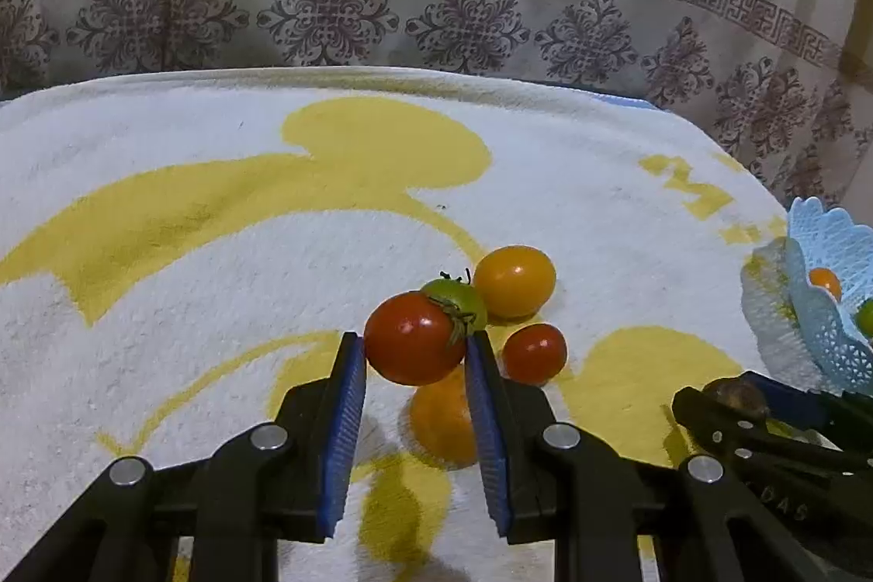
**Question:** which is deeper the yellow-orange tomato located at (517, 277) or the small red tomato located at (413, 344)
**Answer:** Between the yellow-orange tomato located at (517, 277) and the small red tomato located at (413, 344), the greater distance from the camera belongs to the yellow-orange tomato.

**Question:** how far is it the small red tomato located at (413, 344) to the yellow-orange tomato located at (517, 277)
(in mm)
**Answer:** The small red tomato located at (413, 344) and the yellow-orange tomato located at (517, 277) are 118 mm apart.

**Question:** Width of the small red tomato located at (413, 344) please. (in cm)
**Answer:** The estimated width of the small red tomato located at (413, 344) is 2.4 cm.

